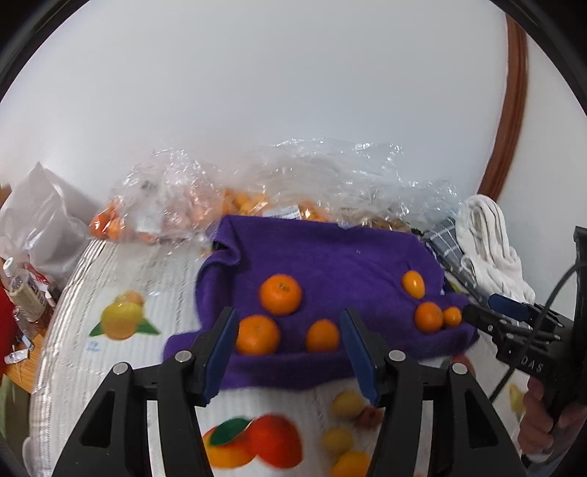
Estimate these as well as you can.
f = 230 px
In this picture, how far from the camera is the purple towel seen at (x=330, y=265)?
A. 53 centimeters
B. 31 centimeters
B
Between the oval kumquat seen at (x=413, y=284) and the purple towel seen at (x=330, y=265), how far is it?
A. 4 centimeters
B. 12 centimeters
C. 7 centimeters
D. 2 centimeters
B
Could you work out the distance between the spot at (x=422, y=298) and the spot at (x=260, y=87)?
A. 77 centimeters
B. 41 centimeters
B
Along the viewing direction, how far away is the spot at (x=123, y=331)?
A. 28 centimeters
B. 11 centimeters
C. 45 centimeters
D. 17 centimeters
D
